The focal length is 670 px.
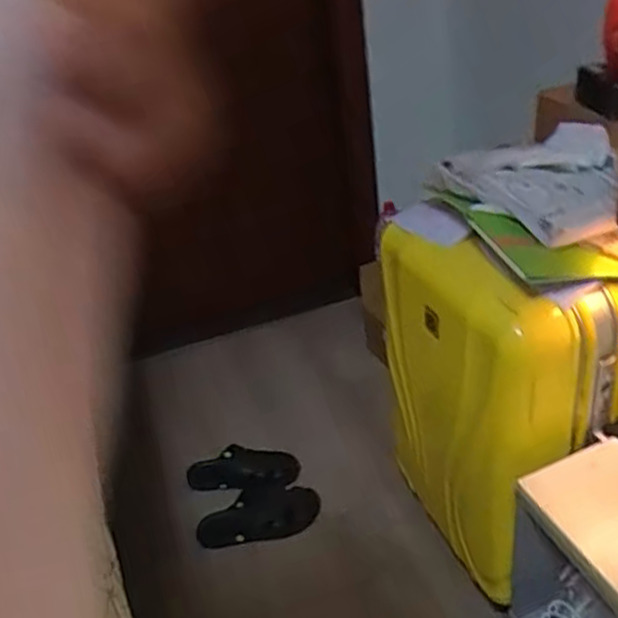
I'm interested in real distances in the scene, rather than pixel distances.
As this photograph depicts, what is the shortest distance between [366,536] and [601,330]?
0.71 meters

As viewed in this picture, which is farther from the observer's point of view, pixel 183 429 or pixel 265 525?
pixel 183 429

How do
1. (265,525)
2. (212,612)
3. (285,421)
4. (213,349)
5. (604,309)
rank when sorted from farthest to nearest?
(213,349) → (285,421) → (265,525) → (212,612) → (604,309)

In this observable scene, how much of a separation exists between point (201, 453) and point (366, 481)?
0.38 metres

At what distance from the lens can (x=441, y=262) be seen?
1029 millimetres

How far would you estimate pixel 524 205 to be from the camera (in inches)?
36.52

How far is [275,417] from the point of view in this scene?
154.7 cm

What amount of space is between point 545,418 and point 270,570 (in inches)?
27.42

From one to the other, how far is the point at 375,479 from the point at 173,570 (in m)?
0.44

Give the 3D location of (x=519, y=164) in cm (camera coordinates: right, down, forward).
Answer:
(30.1, -20.8, 94.8)

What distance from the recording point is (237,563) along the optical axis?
4.392 ft

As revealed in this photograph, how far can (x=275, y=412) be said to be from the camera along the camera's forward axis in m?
1.56

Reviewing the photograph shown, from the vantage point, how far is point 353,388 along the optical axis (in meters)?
1.56

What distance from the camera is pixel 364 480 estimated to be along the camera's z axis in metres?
1.41

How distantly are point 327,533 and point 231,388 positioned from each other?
1.482 feet

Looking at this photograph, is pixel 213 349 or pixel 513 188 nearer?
pixel 513 188

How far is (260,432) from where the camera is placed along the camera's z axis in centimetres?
152.2

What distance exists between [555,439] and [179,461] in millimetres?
891

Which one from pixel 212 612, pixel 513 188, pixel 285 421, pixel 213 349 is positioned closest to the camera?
pixel 513 188

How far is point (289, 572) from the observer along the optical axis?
130.4cm

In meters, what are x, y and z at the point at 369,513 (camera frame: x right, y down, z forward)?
(0.125, 0.418, 1.358)

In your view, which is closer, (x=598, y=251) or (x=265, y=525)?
(x=598, y=251)

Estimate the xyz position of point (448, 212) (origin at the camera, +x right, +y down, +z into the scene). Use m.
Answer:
(0.210, -0.145, 0.998)
